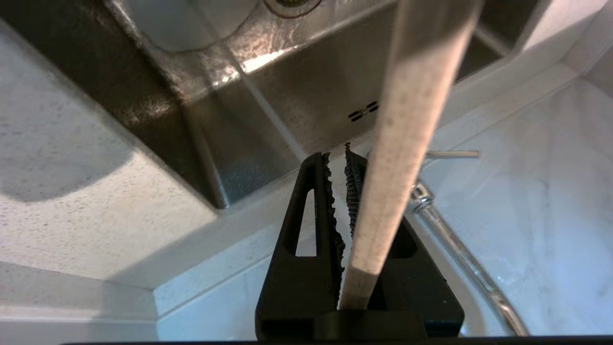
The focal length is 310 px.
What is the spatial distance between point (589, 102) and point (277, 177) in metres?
0.57

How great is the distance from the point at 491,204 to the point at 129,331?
54.5 centimetres

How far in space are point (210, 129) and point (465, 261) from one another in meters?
0.41

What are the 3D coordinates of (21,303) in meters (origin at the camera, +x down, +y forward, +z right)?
(0.117, 0.275, -0.254)

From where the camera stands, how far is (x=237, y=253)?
0.48 meters

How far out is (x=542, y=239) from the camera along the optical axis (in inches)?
17.60

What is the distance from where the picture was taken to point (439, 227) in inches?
16.71

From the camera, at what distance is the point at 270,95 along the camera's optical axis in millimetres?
491

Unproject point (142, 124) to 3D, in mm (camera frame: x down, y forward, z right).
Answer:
(-46, 291, -154)

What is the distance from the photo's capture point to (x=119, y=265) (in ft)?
1.21

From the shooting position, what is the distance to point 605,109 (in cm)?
53.1

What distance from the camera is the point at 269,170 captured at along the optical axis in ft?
1.45

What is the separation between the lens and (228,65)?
487 mm

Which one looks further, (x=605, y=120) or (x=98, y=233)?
(x=605, y=120)

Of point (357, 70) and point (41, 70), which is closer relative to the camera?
point (41, 70)

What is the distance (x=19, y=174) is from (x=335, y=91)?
0.39 metres

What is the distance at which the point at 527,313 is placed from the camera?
40.8 cm

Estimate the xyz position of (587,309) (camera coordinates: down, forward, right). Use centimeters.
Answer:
(18.1, 40.4, 37.5)

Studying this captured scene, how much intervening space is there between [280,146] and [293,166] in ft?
0.13

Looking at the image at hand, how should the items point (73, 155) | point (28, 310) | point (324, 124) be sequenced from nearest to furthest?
point (73, 155) < point (28, 310) < point (324, 124)

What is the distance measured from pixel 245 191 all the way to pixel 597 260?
1.659 feet

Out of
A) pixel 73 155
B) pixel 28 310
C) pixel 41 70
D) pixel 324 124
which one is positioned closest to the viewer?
pixel 41 70

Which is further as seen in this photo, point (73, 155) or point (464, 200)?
point (464, 200)
